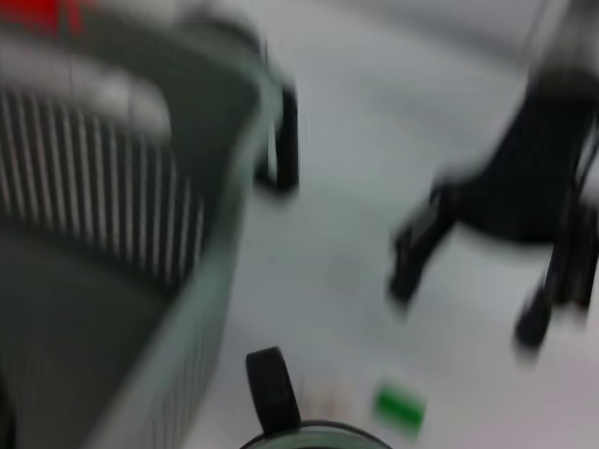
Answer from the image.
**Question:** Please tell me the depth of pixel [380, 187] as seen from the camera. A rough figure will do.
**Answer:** The picture puts pixel [380, 187] at a depth of 59 centimeters.

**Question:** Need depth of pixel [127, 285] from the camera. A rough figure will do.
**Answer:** Seen from the camera, pixel [127, 285] lies at a depth of 43 centimeters.

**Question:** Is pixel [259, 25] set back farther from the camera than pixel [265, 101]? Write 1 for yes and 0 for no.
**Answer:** 1

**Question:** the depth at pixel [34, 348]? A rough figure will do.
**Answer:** Looking through the camera, pixel [34, 348] is about 39 centimeters away.

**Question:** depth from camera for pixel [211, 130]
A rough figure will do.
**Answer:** The distance between the lens and pixel [211, 130] is 31 centimeters.

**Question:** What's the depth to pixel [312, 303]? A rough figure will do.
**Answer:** The estimated depth of pixel [312, 303] from the camera is 46 centimeters.

